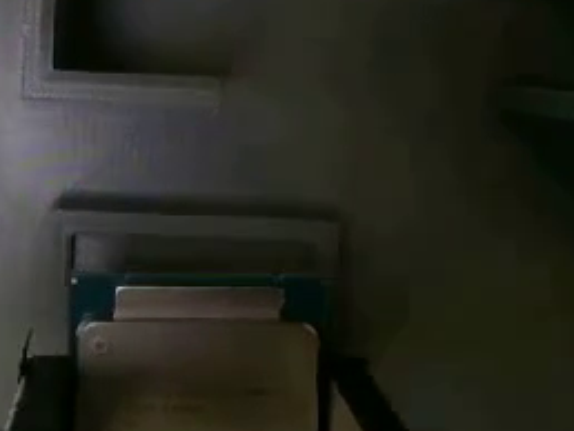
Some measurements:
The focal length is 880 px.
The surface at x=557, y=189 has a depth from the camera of 20 centimetres.
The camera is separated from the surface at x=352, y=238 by 19 centimetres.
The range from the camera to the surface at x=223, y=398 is 16 centimetres.
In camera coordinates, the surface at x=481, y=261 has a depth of 20 centimetres.
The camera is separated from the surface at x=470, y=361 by 20 centimetres.
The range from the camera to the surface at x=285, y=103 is 18 centimetres.
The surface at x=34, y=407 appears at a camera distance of 13 centimetres.
